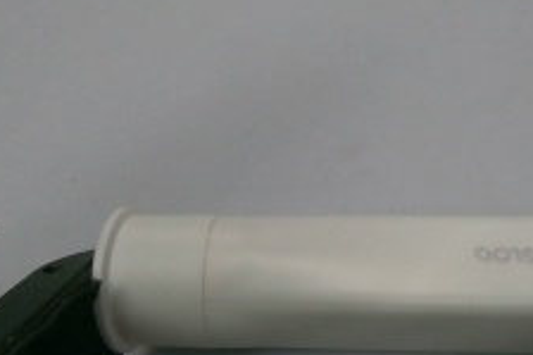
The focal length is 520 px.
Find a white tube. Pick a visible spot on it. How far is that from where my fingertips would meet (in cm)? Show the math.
Where the fingertips would meet: at (347, 268), depth ≈ 11.2 cm
White tube: at (427, 284), depth ≈ 7.5 cm
Forward = object depth - fingertip depth = 7.5 - 11.2 = -3.7 cm
Right of the fingertips ≈ 0.8 cm
Down from the fingertips ≈ 0.0 cm
Straight-line distance = sqrt(forward^2 + right^2 + down^2) = sqrt((-3.7)^2 + 0.8^2 + 0.0^2) = 3.8 cm
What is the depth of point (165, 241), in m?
0.079
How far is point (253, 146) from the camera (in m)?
0.125
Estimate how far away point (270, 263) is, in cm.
7.7
